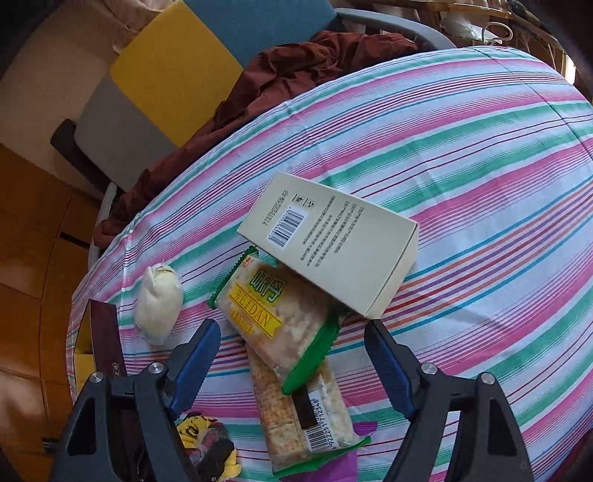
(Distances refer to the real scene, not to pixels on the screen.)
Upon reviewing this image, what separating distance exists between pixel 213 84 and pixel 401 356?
2.723 ft

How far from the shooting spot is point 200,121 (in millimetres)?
660

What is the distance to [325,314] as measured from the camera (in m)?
0.110

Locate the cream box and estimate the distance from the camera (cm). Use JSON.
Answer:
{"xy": [333, 244], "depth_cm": 10.8}

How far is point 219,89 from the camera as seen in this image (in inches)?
22.57

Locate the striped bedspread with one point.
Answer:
(481,185)

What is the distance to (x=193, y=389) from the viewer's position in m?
0.074

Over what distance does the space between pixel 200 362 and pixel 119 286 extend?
0.347 m

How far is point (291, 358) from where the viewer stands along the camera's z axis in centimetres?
10.6

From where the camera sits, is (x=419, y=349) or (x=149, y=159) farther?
(x=149, y=159)

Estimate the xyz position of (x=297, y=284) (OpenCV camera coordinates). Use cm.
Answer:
(0.3, 1.4, 12.7)

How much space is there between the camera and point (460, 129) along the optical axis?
0.137 m

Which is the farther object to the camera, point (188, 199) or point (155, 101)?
point (155, 101)

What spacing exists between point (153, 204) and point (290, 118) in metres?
0.264

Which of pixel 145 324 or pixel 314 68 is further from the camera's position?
pixel 314 68

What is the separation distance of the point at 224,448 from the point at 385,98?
1.182ft

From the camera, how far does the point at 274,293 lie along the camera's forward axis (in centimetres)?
13.3

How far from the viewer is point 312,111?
0.222 meters

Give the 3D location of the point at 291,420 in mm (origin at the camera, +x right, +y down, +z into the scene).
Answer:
(0, 85, 98)
